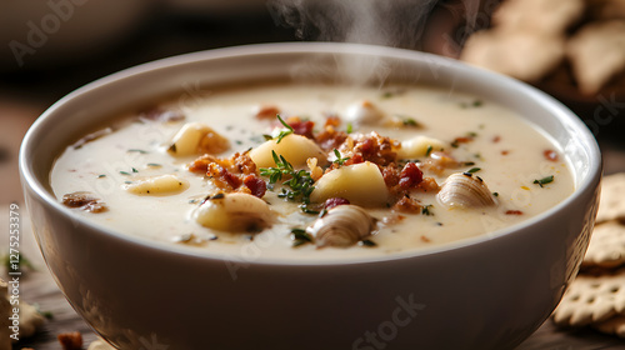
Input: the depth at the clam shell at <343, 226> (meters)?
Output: 0.262 m
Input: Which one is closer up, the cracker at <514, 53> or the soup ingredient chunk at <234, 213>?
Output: the soup ingredient chunk
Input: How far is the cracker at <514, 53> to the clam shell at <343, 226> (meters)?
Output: 0.235 m
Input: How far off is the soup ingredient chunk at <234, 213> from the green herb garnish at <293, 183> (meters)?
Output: 0.025 m
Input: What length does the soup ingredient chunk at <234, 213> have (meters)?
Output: 0.019 m
